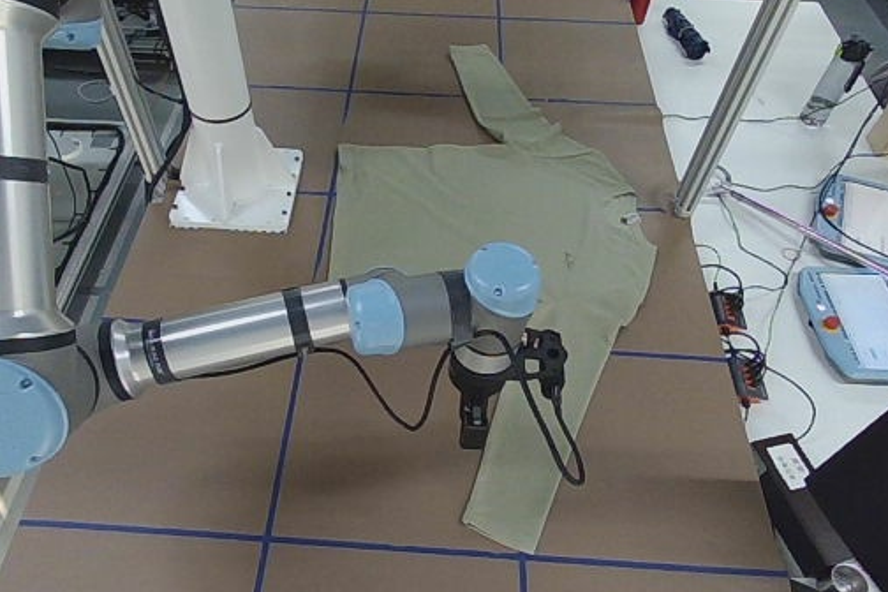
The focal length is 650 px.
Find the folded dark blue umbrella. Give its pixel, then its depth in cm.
(688, 36), 199.4 cm
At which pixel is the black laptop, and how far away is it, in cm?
(878, 513), 89.7 cm
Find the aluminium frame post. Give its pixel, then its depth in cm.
(772, 16), 107.4 cm
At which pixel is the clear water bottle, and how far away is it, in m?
(834, 83), 1.834 m
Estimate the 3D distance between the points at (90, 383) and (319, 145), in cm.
105.9
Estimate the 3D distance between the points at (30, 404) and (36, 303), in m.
0.094
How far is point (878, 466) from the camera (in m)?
0.877
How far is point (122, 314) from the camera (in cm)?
127.6
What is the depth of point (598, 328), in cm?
124.9
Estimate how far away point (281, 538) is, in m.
1.023
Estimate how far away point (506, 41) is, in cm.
186.2
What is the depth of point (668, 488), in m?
1.069
